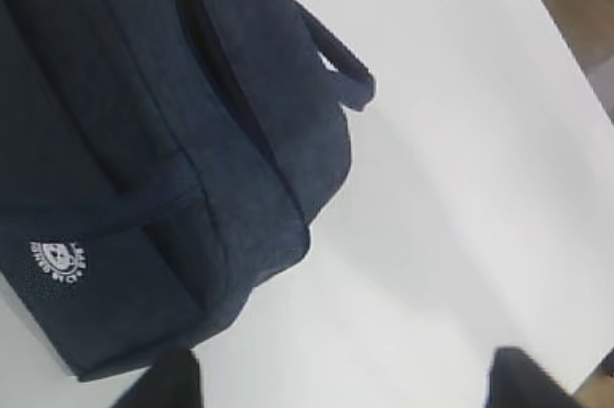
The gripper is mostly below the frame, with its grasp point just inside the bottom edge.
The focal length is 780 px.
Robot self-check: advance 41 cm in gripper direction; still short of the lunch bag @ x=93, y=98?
No.
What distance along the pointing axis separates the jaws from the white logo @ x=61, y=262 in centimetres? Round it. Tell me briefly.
23 cm more.
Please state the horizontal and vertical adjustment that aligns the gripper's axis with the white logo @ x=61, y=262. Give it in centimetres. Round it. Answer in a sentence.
To center the white logo @ x=61, y=262 on the tool axis, the gripper moves 13 cm to the left and 9 cm down.
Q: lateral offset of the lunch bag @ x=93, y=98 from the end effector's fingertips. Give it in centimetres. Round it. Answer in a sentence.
My estimate is 10 cm to the left.
